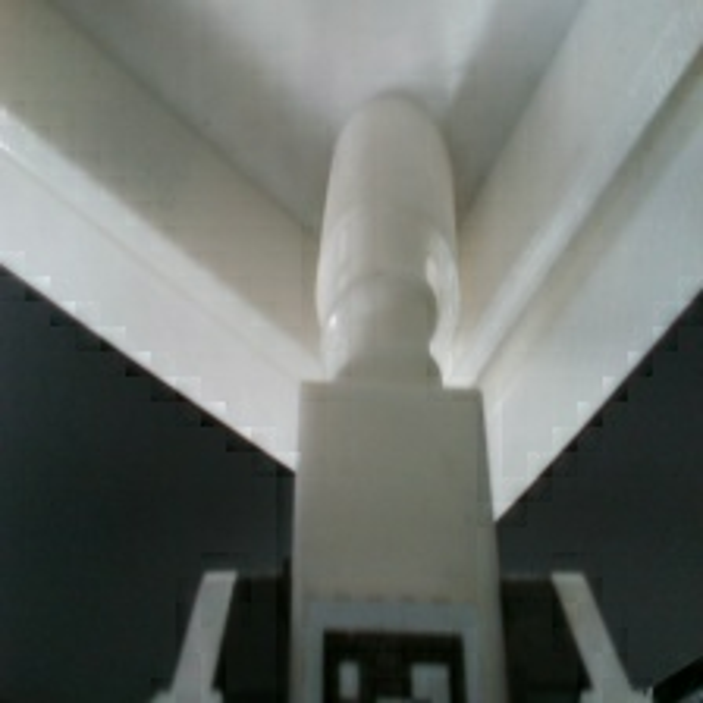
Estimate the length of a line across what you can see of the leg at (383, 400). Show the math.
Physical span ≈ 2.6 cm
Endpoints: (302, 400), (478, 400)
Span in pixels = 478 − 302 = 176 px
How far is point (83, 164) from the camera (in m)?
0.107
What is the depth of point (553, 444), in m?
0.129
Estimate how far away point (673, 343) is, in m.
0.148
